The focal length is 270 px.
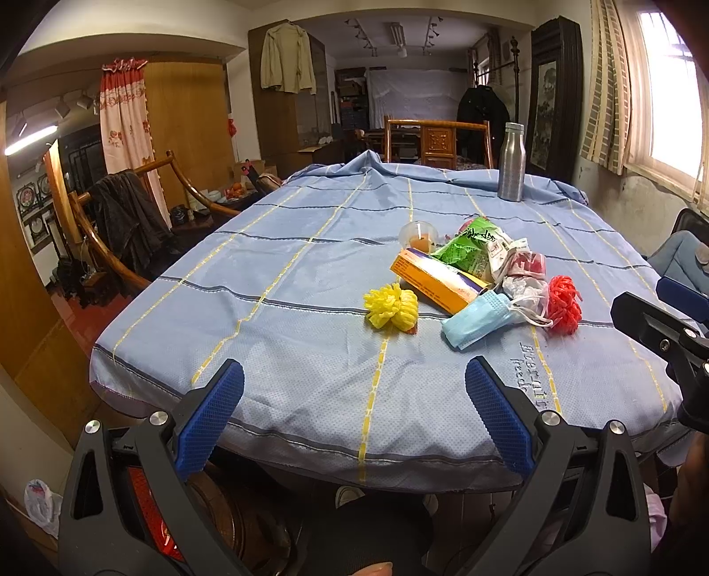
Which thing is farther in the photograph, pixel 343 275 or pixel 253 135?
pixel 253 135

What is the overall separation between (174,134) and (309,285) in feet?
6.97

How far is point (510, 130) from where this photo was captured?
0.52 m

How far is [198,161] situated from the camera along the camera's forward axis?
1.86 m

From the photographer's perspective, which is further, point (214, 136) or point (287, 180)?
point (214, 136)

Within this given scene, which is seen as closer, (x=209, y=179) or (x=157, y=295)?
(x=157, y=295)

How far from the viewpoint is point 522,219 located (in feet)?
1.64

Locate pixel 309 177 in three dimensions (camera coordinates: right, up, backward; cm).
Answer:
(-15.2, 35.2, -84.4)

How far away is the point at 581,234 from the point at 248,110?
8.998ft

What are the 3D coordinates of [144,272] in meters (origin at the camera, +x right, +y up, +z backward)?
(-0.750, 0.039, -0.757)

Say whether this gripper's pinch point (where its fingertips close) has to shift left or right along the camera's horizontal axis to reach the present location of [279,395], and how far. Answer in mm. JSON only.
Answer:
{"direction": "left", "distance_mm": 59}

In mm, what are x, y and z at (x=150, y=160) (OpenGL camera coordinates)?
(-1407, 851, -1340)

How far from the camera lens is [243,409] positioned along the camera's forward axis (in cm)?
18.5

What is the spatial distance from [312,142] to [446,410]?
9.537 ft

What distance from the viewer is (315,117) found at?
2.55 metres

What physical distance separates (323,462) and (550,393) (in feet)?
0.62

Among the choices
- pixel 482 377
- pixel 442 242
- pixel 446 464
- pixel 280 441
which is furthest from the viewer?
pixel 442 242

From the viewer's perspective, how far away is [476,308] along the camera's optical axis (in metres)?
0.23

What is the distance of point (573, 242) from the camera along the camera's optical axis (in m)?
0.40

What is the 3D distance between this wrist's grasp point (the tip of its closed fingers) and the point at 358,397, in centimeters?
7.9

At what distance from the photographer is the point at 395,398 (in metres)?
0.19

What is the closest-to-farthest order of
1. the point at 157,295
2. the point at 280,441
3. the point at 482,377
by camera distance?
the point at 482,377
the point at 280,441
the point at 157,295

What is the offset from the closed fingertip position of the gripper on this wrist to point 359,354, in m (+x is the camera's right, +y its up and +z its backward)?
(0.004, -0.027, -0.104)

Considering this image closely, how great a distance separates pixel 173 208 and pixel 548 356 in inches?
87.46

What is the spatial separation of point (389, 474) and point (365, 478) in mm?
21

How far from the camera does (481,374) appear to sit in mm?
94

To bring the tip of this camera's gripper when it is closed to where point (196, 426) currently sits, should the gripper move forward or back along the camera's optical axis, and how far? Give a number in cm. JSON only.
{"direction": "back", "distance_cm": 6.5}
